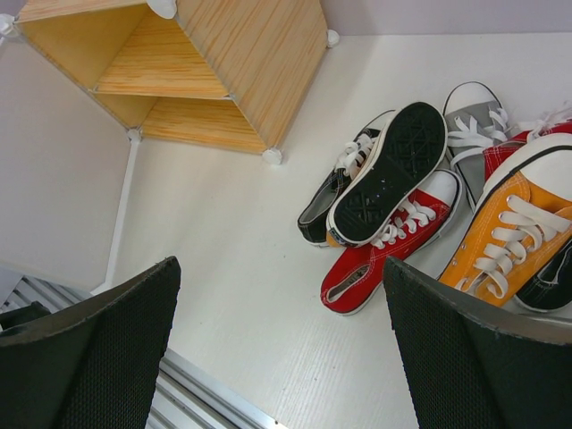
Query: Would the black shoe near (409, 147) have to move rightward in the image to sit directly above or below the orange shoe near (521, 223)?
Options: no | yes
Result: yes
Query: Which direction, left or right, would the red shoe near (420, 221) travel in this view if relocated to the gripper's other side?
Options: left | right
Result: left
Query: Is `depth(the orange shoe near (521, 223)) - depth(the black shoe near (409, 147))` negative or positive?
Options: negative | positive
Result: negative
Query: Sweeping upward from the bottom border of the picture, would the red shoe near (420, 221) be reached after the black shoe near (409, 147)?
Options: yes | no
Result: no
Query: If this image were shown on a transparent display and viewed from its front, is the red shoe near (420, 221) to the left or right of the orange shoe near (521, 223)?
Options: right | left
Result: left
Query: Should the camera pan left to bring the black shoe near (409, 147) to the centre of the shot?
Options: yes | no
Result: no
